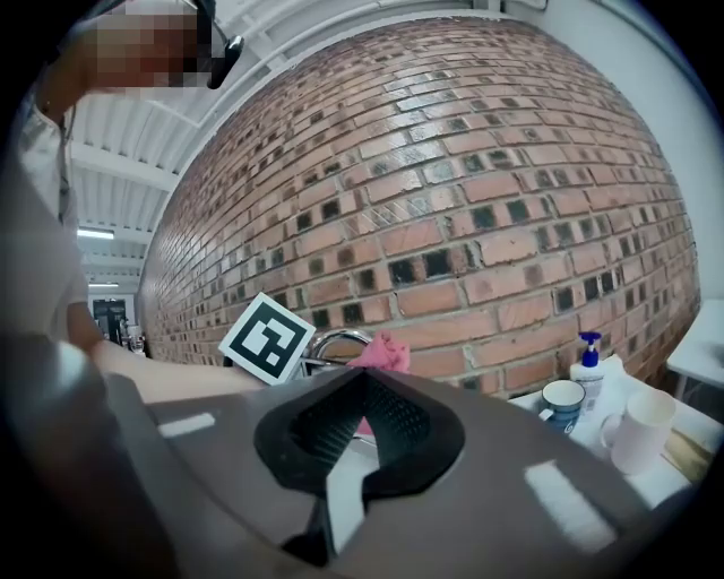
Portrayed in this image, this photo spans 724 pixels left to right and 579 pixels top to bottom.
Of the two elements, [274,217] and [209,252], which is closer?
[274,217]

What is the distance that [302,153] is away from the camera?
16.09 inches

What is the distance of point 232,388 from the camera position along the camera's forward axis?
11.8cm

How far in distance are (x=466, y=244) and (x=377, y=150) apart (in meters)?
0.290

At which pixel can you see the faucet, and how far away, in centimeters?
[334,336], 26.3 centimeters

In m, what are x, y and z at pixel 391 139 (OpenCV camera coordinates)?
(0.064, -0.340, 0.323)

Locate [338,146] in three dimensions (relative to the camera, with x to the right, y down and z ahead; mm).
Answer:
(-66, -363, 369)

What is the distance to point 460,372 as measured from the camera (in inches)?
10.83

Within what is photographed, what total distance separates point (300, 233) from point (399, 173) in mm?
268

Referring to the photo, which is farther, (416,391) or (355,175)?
(355,175)

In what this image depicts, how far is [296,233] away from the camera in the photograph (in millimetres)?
402

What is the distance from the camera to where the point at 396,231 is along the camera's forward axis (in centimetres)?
32.0

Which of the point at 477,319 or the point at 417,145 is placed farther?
the point at 417,145

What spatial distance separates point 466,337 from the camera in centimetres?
27.5

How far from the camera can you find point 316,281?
1.247 ft

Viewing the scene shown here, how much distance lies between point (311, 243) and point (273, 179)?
28.7cm

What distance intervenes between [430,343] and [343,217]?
1.029ft

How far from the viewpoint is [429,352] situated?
0.297 metres
